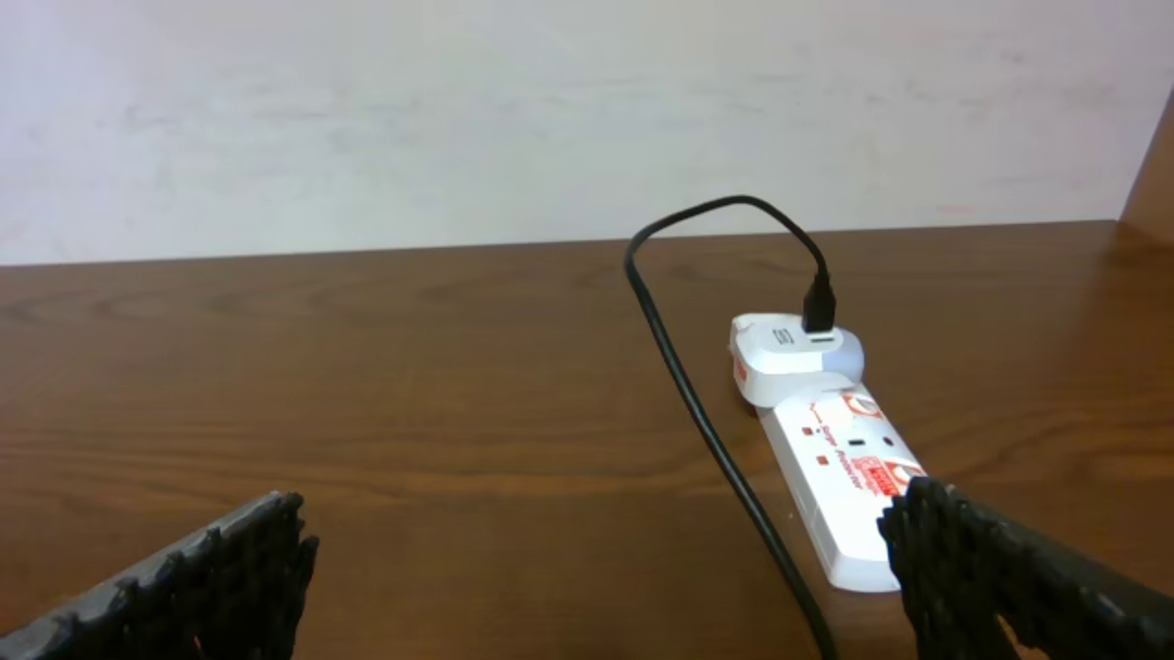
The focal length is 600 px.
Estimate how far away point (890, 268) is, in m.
0.53
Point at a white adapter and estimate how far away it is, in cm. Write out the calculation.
Pixel: (846, 459)
Endpoints: (781, 470), (886, 421)
Apparent span = sqrt((886 - 781)^2 + (470 - 421)^2) = 116 px
True span: about 6.2 cm
Distance from the camera = focal length * true span / apparent span = 600 * 6.2 / 116 = 32.1 cm
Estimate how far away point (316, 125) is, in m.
0.56
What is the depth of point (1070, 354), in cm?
40.6
